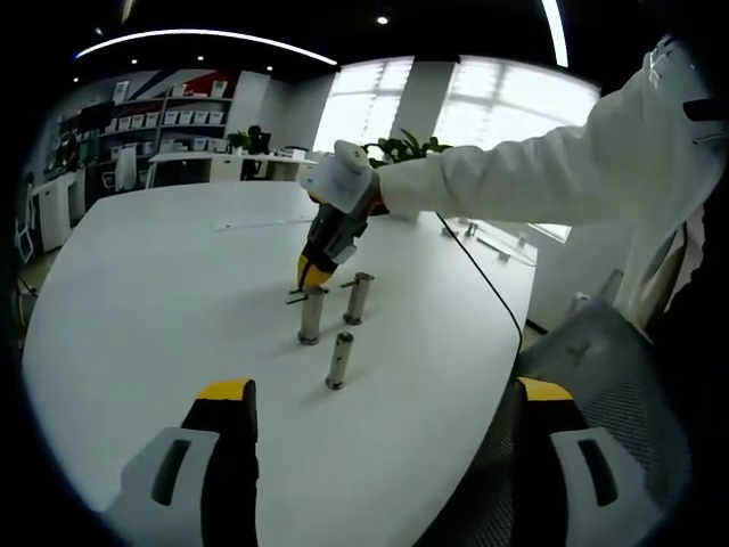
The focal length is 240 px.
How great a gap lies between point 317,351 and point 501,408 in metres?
0.24

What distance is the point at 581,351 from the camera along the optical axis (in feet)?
0.70

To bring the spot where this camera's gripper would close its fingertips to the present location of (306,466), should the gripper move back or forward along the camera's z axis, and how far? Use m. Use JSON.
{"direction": "forward", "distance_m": 0.018}

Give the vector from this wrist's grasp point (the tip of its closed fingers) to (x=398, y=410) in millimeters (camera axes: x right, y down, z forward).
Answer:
(14, 68, 89)

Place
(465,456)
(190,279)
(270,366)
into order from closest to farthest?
(465,456)
(270,366)
(190,279)

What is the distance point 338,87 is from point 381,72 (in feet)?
3.20

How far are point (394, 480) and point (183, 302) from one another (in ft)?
1.00

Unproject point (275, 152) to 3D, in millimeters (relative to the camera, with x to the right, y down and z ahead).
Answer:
(-1664, -1999, 3189)

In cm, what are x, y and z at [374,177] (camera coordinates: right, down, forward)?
(-0.7, -12.0, 26.8)

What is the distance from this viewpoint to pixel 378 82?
9.135ft

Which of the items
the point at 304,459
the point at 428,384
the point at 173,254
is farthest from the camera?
the point at 173,254

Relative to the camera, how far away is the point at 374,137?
10.029 ft

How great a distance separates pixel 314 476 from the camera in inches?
5.03

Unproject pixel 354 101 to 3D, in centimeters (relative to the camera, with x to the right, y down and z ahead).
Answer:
(-40.9, -285.9, 314.0)

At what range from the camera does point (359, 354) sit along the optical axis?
0.26 m

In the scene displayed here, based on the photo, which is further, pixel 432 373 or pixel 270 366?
pixel 432 373

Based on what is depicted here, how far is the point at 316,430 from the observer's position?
0.543 feet

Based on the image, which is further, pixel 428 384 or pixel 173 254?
pixel 173 254

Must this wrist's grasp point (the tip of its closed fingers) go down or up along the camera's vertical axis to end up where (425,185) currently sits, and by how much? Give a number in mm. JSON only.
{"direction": "up", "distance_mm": 174}

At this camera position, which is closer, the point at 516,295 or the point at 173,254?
the point at 173,254

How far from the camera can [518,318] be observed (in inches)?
17.58

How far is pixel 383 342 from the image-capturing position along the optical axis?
28.9 centimetres

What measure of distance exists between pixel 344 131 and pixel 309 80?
210.9cm

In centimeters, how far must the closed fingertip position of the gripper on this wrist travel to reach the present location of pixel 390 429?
10.2

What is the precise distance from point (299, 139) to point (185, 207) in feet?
15.13

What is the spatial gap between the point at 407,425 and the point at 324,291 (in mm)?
153

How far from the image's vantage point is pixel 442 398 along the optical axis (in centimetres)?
22.9
